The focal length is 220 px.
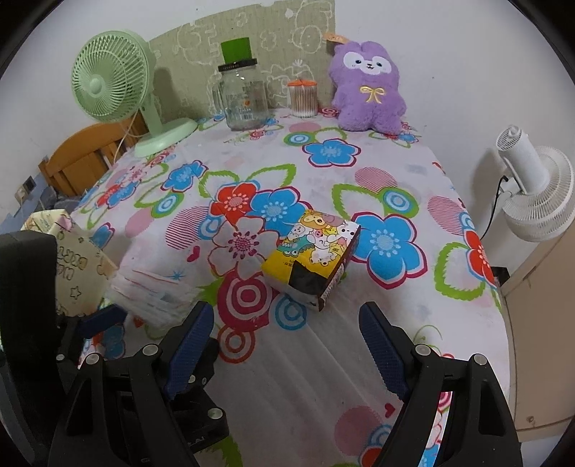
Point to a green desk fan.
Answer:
(115, 89)

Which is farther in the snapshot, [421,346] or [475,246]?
[475,246]

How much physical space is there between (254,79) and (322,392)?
444mm

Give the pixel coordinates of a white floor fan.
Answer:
(536, 194)

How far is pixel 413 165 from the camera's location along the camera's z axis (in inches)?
10.34

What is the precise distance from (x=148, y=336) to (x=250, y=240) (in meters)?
0.129

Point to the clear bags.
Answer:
(155,291)

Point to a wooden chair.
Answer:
(83,158)

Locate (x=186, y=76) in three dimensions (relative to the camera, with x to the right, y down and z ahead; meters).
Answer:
(-0.253, -0.432, 0.398)

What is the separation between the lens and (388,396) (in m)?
0.110

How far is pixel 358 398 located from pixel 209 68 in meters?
0.640

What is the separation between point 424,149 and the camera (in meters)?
0.293

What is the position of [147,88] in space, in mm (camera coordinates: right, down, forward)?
(-258, -294, 272)

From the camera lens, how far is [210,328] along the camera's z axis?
0.108 meters

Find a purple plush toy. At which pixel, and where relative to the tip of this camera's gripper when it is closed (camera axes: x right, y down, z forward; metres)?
[367,89], offset (0.137, -0.302, 0.159)

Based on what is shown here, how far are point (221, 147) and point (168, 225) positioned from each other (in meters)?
0.186

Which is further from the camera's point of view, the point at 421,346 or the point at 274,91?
the point at 274,91

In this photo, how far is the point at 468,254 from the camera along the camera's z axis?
16.6 centimetres

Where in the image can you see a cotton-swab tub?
[304,95]

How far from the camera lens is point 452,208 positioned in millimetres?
207

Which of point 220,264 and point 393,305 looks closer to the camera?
point 393,305

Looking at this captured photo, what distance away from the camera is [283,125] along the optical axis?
37.3 centimetres

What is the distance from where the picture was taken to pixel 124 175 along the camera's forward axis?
14.06 inches
